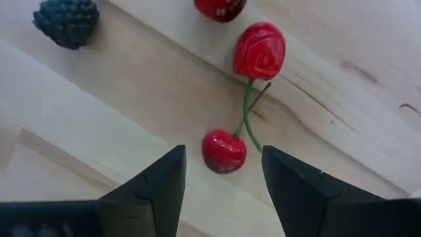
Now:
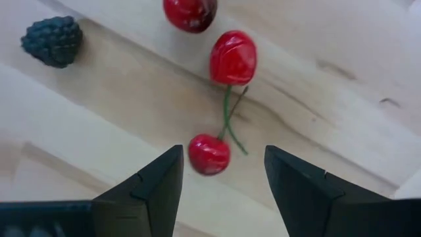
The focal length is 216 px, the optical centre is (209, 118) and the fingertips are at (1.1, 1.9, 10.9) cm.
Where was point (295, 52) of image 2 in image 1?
[318, 51]
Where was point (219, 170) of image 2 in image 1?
[234, 168]
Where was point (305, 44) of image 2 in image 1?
[330, 43]
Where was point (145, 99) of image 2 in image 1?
[159, 90]
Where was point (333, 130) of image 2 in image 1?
[351, 133]
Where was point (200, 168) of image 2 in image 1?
[214, 165]
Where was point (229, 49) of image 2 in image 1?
[258, 41]
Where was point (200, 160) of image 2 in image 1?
[215, 157]
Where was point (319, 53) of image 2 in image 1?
[342, 53]
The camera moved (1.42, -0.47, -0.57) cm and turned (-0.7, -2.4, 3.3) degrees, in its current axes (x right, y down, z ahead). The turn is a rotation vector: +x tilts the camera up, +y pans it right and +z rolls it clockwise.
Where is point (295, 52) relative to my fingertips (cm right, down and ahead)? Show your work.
Same point in image 1: (318, 51)
Lens distortion: small
Corrected for the turn = (318, 51) rotated by (0.7, 2.4, -3.3) degrees = (326, 40)
Disparity in x = 326 - 295 = 31 px
Pixels from centre = 326 - 209 = 117 px
Depth = (focal length * move right - pixels from centre * move ahead) / disparity = (216 * 1.42 - 117 * (-0.57)) / 31 = (306.72 - (-66.69)) / 31 = 373.41 / 31 = 12.0 cm
Right of the camera = (x - centre x) * depth / focal length = (295 - 209) * 12.0 / 216 = 4.8 cm
Down from the camera = (y - centre y) * depth / focal length = (52 - 118) * 12.0 / 216 = -3.7 cm
Offset = (right, down, depth) - fingertips = (4.8, -3.7, 12.0) - (1.1, 1.9, 10.9) = (3.7, -5.6, 1.1) cm
Between the fingers? no
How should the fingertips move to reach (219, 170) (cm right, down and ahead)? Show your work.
Same point in image 1: (234, 168)
Lens distortion: small
Corrected for the turn = (234, 168) rotated by (0.7, 2.4, -3.3) degrees = (246, 164)
Disparity in x = 246 - 219 = 27 px
Pixels from centre = 246 - 209 = 37 px
Depth = (focal length * move right - pixels from centre * move ahead) / disparity = (216 * 1.42 - 37 * (-0.57)) / 27 = (306.72 - (-21.09)) / 27 = 327.81 / 27 = 12.1 cm
Right of the camera = (x - centre x) * depth / focal length = (219 - 209) * 12.1 / 216 = 0.6 cm
Down from the camera = (y - centre y) * depth / focal length = (170 - 118) * 12.1 / 216 = 2.9 cm
Offset = (right, down, depth) - fingertips = (0.6, 2.9, 12.1) - (1.1, 1.9, 10.9) = (-0.5, 1.0, 1.2) cm
Between the fingers? maybe
